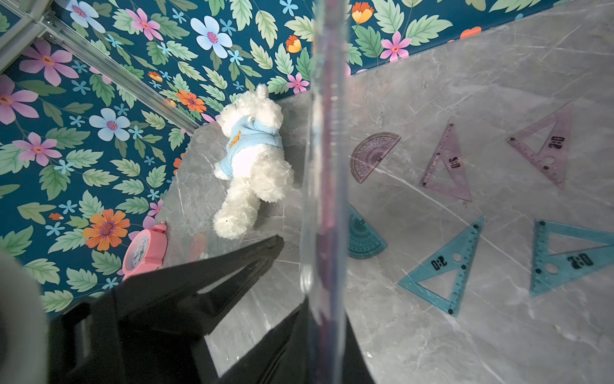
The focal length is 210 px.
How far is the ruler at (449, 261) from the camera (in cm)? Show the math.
True size: about 10.2 cm
Opposite edges: (426, 301), (471, 225)
Size in the image = sqrt((471 - 426)^2 + (301 - 225)^2) = 88 px
Depth = focal length * true size / size in the image = 210 * 10.2 / 88 = 24.3 cm
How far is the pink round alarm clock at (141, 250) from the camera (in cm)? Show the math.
True size: about 11.4 cm
Opposite edges: (124, 256), (167, 244)
Size in the image = sqrt((167 - 124)^2 + (256 - 244)^2) = 45 px
Depth = focal length * true size / size in the image = 210 * 11.4 / 45 = 53.2 cm
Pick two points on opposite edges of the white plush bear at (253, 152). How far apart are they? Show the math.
True size: about 26.6 cm
Opposite edges: (253, 225), (254, 91)
Size in the image = sqrt((254 - 253)^2 + (225 - 91)^2) = 134 px
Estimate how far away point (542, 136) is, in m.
0.266
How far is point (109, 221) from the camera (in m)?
0.606
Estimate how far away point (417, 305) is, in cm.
25.8
